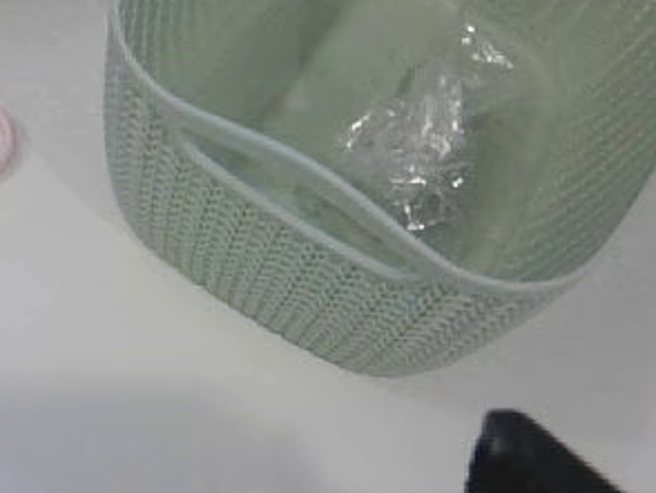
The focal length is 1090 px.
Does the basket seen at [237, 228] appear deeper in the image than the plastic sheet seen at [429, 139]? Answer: No.
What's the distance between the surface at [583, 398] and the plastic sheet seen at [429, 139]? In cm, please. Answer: About 9.9 centimetres.
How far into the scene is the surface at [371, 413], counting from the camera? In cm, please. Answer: About 34.8 centimetres.
